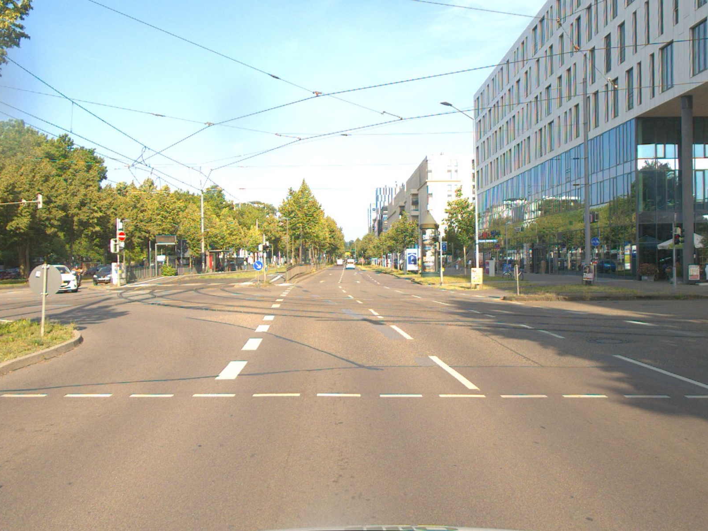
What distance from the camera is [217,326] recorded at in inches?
637

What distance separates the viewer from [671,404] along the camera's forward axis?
7565mm

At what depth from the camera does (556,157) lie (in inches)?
2621

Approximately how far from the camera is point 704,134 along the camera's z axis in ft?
160

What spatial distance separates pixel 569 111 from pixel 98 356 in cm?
5863

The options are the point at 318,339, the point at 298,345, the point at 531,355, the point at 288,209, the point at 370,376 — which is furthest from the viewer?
the point at 288,209

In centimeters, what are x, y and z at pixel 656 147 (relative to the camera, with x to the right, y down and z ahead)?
(2084, -774, 4885)

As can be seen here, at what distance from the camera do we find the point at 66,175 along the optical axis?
78988 millimetres

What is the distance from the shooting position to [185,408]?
7392mm

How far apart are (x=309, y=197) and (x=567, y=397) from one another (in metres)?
68.6

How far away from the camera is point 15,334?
13.5 m

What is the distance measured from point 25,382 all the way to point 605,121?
52.5 meters

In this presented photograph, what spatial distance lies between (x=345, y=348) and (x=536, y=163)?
65.4m

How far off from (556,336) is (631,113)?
4031 cm

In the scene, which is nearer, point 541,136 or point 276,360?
point 276,360

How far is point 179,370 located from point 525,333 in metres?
7.32

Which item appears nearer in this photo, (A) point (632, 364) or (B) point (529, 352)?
(A) point (632, 364)

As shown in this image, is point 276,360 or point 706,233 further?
point 706,233

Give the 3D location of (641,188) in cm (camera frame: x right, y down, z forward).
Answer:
(1989, -510, 4914)

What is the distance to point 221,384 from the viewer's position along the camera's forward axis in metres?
8.73

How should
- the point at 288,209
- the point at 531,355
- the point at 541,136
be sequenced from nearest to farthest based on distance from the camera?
the point at 531,355 → the point at 288,209 → the point at 541,136

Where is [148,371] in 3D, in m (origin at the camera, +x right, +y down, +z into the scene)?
(-2.77, 1.36, 9.70)

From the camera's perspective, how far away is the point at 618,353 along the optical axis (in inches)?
444
